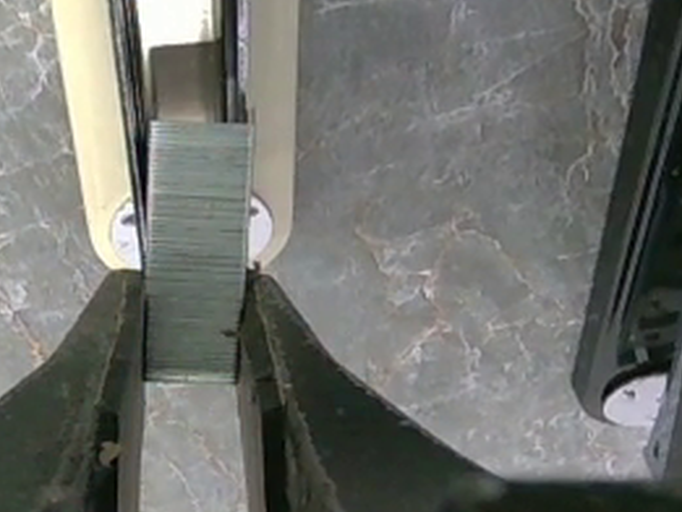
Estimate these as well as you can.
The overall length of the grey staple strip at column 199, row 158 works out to 33mm.
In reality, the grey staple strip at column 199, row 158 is 13mm wide.
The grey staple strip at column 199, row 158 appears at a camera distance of 128mm.
